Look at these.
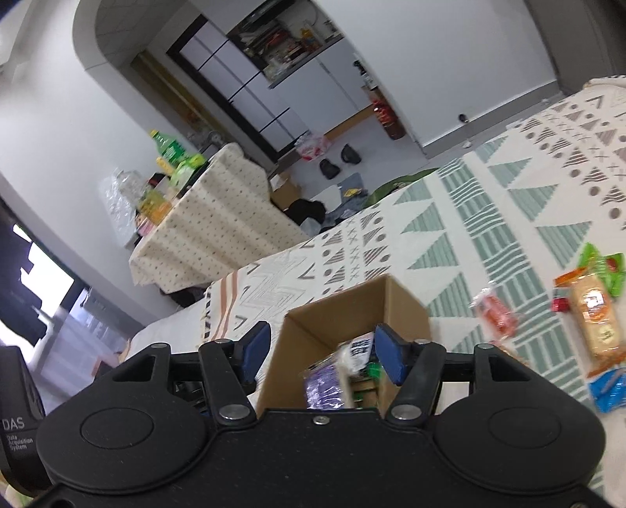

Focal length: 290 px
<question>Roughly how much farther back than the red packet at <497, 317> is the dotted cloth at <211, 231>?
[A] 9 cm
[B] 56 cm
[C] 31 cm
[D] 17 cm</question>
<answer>B</answer>
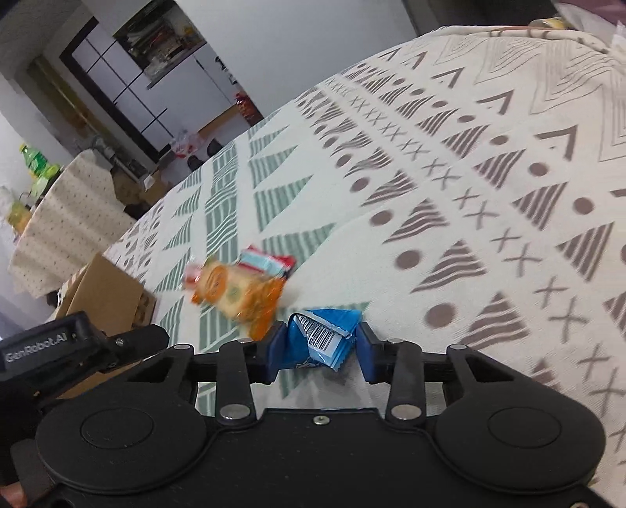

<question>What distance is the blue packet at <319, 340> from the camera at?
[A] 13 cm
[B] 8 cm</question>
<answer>A</answer>
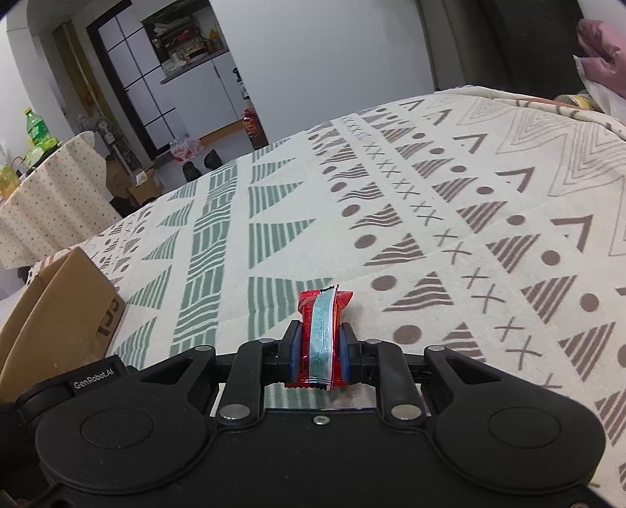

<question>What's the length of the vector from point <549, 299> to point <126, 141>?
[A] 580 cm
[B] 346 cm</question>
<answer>B</answer>
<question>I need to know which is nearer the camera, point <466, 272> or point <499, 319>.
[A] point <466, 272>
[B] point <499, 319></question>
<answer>B</answer>
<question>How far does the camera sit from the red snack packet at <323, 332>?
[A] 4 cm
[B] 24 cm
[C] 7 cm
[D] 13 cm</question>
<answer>D</answer>
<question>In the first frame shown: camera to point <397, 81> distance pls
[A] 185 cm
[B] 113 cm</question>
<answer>B</answer>
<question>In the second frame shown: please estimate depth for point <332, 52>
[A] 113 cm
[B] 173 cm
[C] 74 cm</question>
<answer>A</answer>
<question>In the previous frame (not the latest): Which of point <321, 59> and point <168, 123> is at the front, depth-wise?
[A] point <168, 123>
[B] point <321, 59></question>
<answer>B</answer>
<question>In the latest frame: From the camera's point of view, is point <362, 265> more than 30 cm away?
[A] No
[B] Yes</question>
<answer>A</answer>
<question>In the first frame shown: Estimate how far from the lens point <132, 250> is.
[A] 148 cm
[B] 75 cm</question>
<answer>A</answer>
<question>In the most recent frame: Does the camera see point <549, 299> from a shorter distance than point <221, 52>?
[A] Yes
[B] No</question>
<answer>A</answer>
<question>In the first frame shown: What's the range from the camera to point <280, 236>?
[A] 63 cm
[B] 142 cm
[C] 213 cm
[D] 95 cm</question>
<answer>D</answer>
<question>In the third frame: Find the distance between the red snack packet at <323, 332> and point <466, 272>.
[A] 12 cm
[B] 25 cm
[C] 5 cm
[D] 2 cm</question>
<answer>A</answer>
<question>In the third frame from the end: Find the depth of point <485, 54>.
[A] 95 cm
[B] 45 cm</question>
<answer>A</answer>
